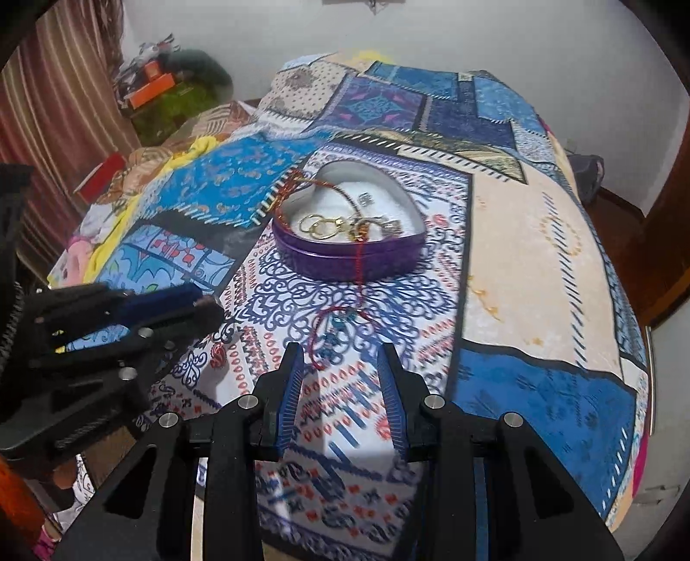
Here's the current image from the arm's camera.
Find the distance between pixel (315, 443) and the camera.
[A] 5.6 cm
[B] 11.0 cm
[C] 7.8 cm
B
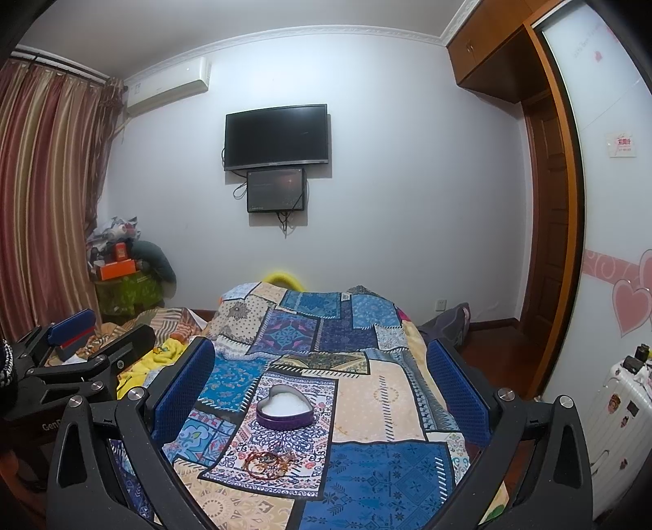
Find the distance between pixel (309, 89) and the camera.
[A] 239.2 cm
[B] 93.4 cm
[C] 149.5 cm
C
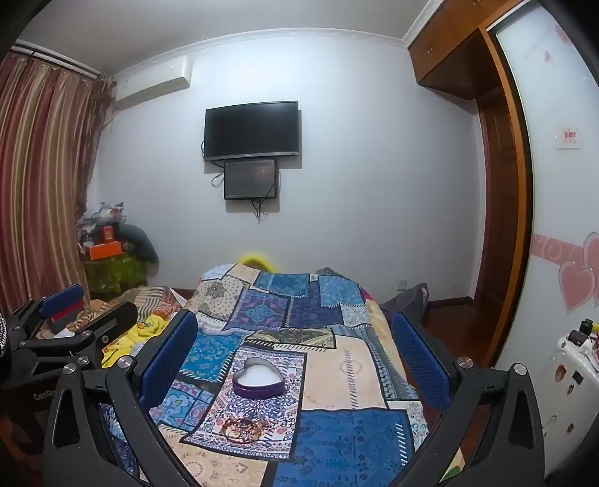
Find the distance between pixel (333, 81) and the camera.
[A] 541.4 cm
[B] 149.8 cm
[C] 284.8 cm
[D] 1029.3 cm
B
